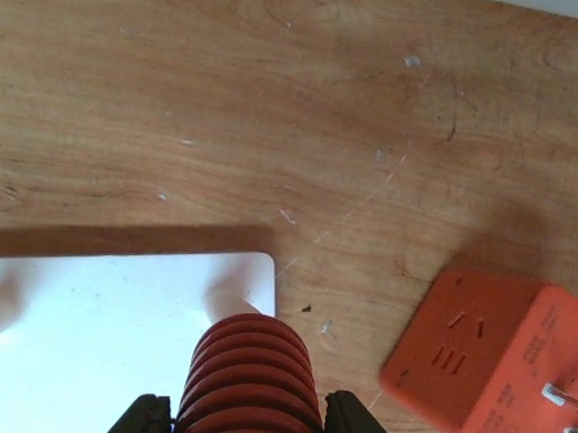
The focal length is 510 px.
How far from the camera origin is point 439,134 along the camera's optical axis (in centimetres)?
22.8

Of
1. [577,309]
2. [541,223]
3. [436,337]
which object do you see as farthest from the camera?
[541,223]

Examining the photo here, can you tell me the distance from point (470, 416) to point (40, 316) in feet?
0.482

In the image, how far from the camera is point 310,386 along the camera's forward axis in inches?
3.96

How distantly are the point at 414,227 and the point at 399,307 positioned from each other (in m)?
0.035

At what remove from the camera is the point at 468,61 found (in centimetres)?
23.3

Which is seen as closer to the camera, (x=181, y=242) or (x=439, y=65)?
(x=181, y=242)

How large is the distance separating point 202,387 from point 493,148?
186mm

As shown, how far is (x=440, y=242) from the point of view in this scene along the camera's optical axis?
226 mm

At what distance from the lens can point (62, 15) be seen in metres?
0.195

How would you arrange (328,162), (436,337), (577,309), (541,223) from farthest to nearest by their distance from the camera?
1. (541,223)
2. (328,162)
3. (436,337)
4. (577,309)

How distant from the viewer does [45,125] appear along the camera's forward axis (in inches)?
7.54

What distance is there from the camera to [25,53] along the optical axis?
0.627ft

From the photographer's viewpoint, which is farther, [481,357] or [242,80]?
[242,80]

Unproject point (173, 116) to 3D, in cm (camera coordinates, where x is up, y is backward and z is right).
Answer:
(4.0, -20.3, -4.6)

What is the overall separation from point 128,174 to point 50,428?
0.322ft

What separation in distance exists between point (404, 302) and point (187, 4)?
15.2 cm

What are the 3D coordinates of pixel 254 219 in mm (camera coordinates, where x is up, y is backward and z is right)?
(-1, -208, -14)

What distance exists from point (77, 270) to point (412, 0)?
178mm

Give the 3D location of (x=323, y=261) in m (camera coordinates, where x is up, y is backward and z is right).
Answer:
(-0.019, -0.214, 0.014)

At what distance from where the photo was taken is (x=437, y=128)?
22.8cm

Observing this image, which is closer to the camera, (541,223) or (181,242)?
(181,242)

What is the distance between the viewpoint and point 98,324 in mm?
177
